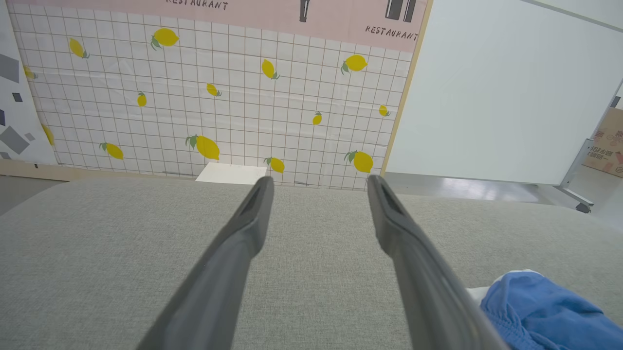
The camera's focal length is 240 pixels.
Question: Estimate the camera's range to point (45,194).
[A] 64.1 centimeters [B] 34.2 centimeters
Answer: B

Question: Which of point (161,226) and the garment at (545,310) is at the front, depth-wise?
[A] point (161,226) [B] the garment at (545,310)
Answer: B

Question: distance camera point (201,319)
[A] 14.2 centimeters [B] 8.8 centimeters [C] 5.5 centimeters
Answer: C

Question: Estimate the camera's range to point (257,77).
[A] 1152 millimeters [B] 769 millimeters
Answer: B

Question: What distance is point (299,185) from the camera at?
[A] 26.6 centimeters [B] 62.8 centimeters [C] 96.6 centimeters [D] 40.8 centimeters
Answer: C

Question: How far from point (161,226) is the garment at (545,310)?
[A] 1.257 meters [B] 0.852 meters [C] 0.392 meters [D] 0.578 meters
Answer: C

